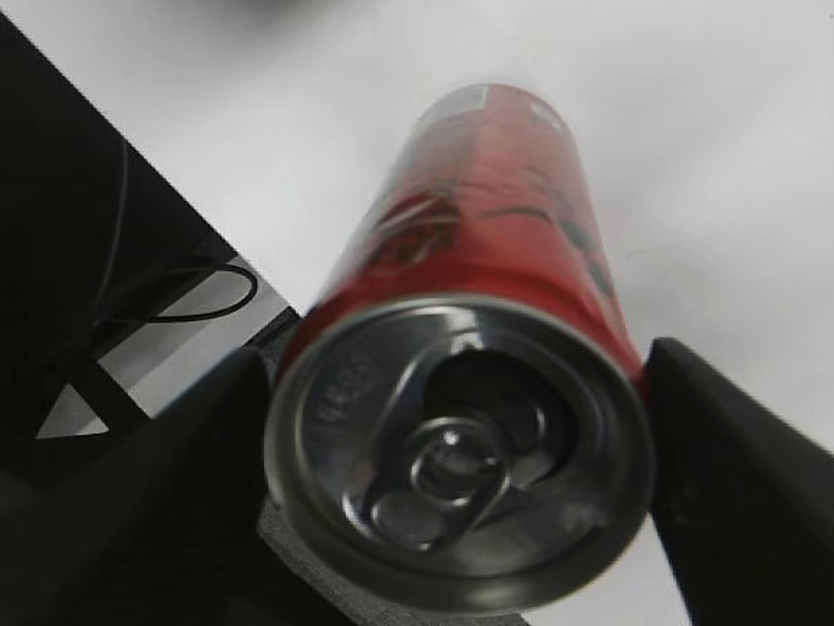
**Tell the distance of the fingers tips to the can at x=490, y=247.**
34 mm, roughly.

